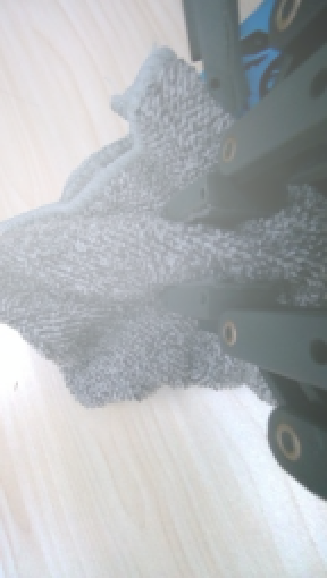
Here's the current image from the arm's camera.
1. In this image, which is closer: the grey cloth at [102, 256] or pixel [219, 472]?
grey cloth at [102, 256]
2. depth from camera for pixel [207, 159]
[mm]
82
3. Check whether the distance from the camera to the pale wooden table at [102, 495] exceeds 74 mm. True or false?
True.
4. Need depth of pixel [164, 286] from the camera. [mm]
91
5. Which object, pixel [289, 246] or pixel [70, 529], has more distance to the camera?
pixel [70, 529]
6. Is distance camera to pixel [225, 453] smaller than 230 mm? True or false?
True.
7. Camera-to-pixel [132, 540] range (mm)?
122
